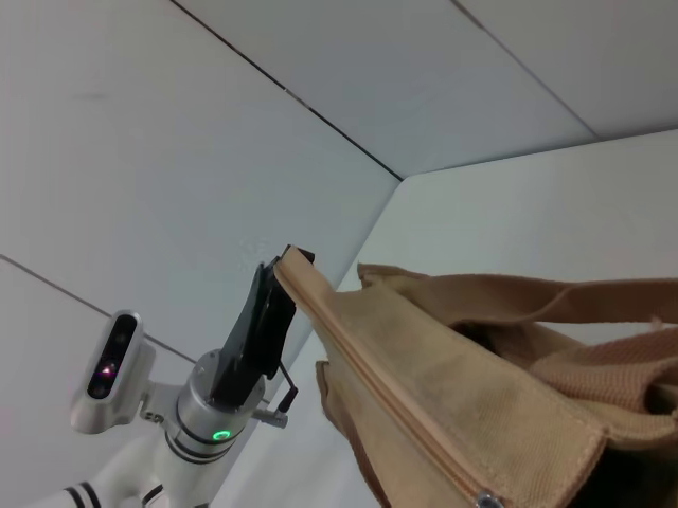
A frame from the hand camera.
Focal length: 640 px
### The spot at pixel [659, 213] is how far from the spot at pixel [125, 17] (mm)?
686 mm

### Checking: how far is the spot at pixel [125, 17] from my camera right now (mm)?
843 mm

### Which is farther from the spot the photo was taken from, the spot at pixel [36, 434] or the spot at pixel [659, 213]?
the spot at pixel [36, 434]

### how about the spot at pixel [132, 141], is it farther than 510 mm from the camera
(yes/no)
yes

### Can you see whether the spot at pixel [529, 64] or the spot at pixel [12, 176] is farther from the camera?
the spot at pixel [12, 176]

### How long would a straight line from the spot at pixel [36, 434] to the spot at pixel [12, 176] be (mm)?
327 mm

